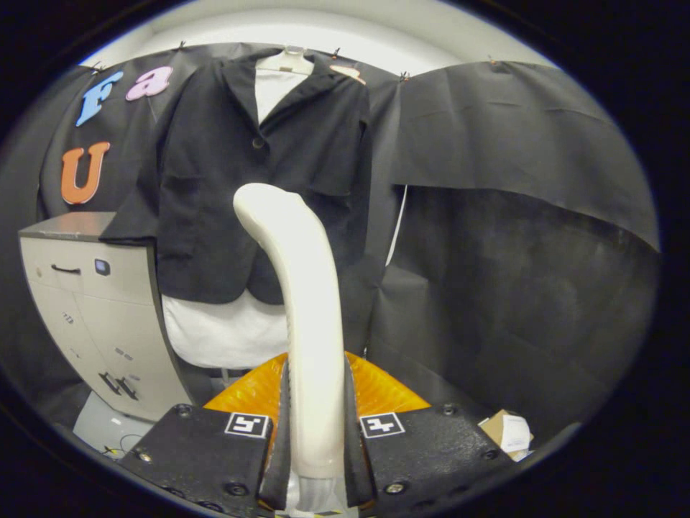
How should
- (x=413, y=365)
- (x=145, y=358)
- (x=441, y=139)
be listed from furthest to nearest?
(x=413, y=365)
(x=441, y=139)
(x=145, y=358)

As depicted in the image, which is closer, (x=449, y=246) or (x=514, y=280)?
(x=514, y=280)

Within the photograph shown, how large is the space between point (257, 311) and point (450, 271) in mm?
683

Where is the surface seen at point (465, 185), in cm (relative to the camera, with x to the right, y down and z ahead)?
(39.2, -26.6, 63.6)

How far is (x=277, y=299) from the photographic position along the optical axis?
15.27 inches

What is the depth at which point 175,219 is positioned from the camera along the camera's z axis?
28.9cm

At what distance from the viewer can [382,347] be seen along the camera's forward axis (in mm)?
1076

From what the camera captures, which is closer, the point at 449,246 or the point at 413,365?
the point at 449,246

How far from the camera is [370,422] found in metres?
0.064

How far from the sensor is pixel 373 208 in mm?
1005

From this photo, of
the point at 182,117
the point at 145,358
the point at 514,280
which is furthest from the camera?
the point at 514,280

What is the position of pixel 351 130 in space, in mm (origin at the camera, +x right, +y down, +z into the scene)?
(21, -293, 394)

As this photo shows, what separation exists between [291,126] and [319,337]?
405 millimetres

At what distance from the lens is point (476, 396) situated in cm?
59.3

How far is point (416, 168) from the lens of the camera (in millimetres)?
820

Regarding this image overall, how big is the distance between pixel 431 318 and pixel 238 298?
75.9 centimetres

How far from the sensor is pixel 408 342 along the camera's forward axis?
95.5 centimetres

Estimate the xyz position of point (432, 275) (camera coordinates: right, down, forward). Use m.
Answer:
(0.351, 0.075, 0.879)

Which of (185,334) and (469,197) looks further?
(469,197)

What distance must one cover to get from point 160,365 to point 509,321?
97.8 centimetres

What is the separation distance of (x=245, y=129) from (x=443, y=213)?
0.754 m

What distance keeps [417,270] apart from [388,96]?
1.014 m

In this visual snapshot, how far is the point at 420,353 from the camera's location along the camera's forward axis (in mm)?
888
